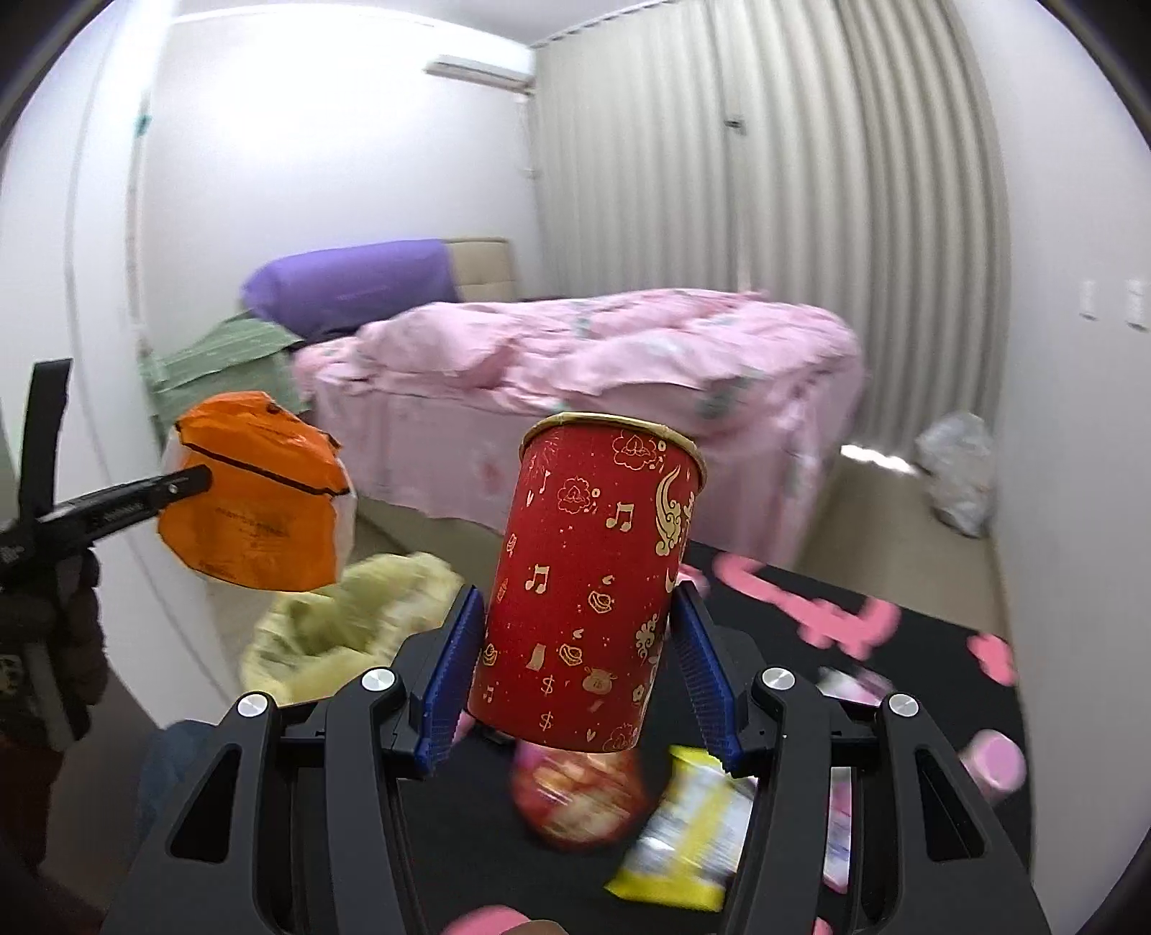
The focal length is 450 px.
* **the orange bag distance from viewpoint (inches):** 9.8
* **the yellow packet at <685, 858> depth estimate (inches):** 6.2
* **measured distance the red cup at <605, 488> to the orange bag at <273, 523> (inches):** 10.1
